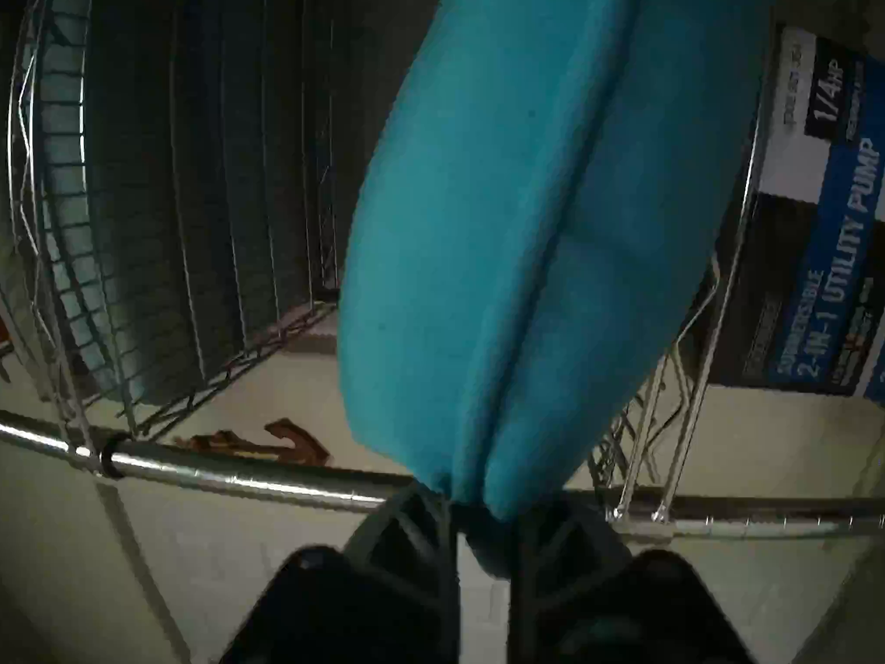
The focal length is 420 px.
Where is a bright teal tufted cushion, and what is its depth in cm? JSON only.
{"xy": [557, 159], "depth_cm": 6.8}
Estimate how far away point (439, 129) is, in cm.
7.5
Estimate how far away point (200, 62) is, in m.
0.31
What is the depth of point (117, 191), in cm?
25.6
